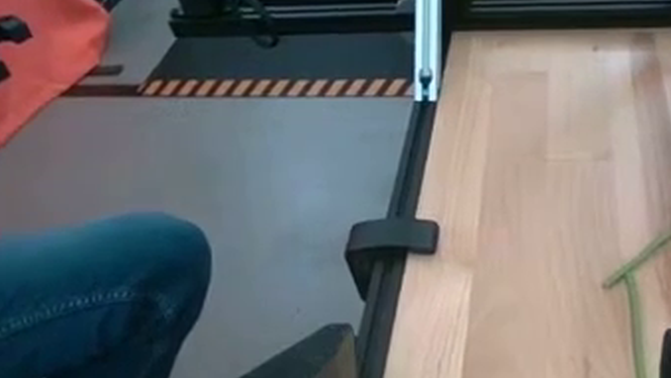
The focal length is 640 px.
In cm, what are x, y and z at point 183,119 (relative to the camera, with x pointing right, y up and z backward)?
(-43.8, 20.0, -203.6)

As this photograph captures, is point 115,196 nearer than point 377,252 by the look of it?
No

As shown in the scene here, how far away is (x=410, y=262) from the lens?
41.3 centimetres

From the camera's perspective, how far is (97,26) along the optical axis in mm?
2465

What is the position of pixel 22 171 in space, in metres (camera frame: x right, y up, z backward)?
(-0.871, 0.043, -2.014)

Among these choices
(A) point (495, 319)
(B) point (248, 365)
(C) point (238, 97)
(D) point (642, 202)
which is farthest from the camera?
(C) point (238, 97)

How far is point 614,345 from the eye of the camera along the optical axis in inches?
13.19

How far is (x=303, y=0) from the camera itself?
66.2 centimetres

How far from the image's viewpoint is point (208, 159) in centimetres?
186.3

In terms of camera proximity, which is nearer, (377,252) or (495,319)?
(495,319)

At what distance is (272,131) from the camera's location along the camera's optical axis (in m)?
1.90

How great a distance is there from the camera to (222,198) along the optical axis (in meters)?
1.73

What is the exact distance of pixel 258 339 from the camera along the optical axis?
4.528ft

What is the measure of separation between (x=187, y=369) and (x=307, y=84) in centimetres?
98.1

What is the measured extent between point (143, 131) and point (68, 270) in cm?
140.6

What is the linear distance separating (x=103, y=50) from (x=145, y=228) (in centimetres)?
189.0

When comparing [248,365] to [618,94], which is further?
[248,365]

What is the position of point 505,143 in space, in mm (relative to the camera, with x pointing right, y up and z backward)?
(129, 35, -475)

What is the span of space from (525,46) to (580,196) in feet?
0.63

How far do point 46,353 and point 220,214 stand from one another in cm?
102.4

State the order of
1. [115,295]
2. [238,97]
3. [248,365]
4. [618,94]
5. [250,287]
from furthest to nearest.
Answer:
[238,97], [250,287], [248,365], [115,295], [618,94]

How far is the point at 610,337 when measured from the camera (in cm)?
33.9

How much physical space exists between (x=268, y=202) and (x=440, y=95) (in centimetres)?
118.0
